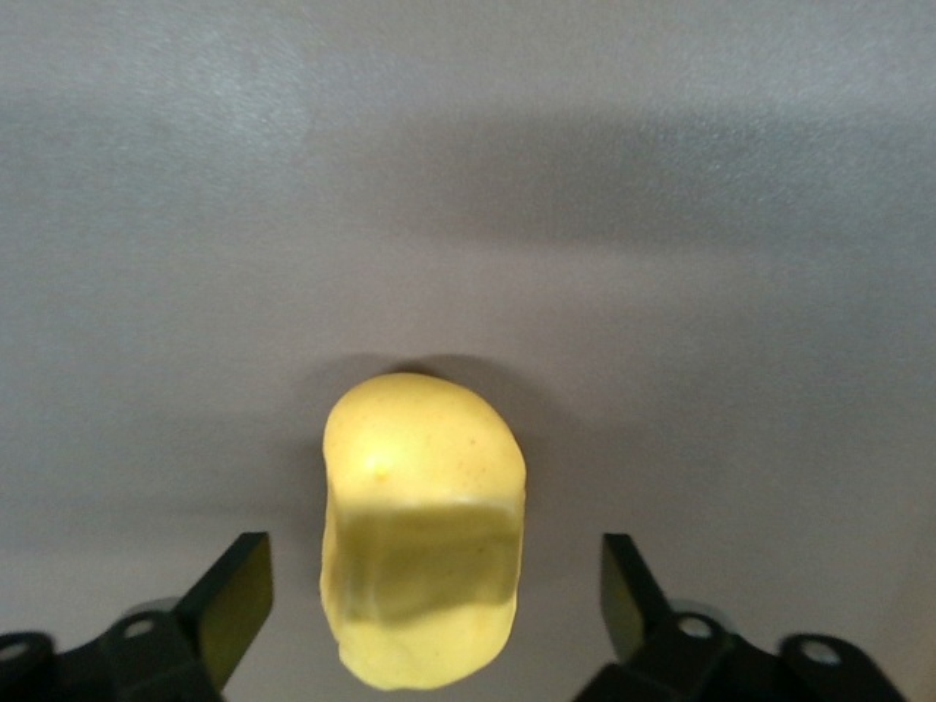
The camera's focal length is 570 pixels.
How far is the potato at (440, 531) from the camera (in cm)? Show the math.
True size ≈ 5.1 cm
Endpoints: (324, 529), (520, 533)
Size in pixels = √((520 − 324)² + (533 − 529)²) = 196 px
Depth = focal length × true size ÷ size in pixels = 570 × 5.1 ÷ 196 = 14.8 cm
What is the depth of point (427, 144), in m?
0.136
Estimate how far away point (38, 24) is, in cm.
12.8
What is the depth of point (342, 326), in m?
0.153
